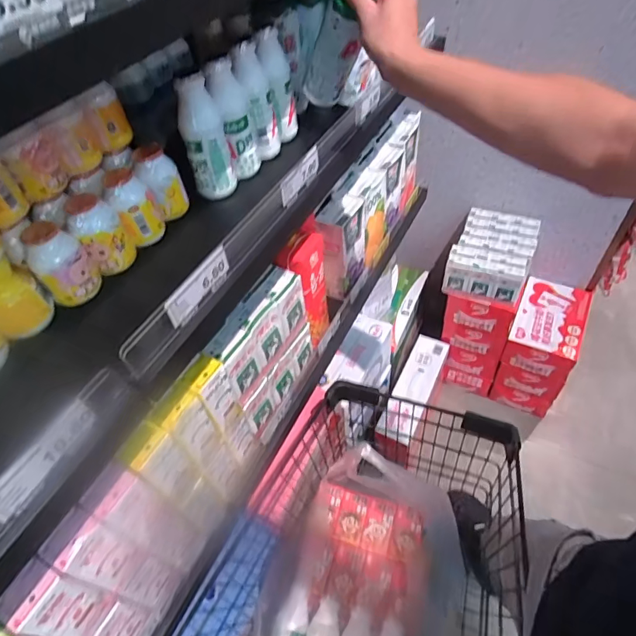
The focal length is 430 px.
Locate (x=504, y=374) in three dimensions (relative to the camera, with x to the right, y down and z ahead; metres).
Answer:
(0.596, 0.182, 1.380)

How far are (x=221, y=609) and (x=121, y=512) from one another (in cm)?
47.9

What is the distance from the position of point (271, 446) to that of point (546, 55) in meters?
1.198

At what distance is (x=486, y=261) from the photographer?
1163 millimetres

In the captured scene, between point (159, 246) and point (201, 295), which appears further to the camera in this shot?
point (159, 246)

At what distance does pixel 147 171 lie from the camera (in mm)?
486

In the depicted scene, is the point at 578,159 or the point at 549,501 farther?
the point at 549,501

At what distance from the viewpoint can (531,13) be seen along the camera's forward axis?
3.380ft

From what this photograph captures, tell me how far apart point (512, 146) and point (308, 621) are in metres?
0.714

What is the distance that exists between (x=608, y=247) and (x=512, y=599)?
108.4 centimetres

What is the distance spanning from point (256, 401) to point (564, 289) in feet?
3.735

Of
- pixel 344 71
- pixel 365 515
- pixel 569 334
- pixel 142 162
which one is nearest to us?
pixel 142 162

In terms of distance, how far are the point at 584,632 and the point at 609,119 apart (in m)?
0.397

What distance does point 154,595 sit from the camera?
1.783 feet

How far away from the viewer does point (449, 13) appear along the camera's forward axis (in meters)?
1.006

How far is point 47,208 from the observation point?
17.23 inches

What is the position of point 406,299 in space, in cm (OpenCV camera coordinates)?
(28.2, -5.9, 137.5)

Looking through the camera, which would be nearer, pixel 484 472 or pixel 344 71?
pixel 344 71

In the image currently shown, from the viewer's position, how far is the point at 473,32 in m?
1.062

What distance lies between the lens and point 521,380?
1356 millimetres

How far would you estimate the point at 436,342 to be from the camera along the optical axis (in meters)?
1.372

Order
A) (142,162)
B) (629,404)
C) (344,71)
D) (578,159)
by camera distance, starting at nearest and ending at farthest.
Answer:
(578,159) < (142,162) < (344,71) < (629,404)

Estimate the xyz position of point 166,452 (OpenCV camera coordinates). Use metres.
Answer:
(-0.171, 0.151, 0.488)
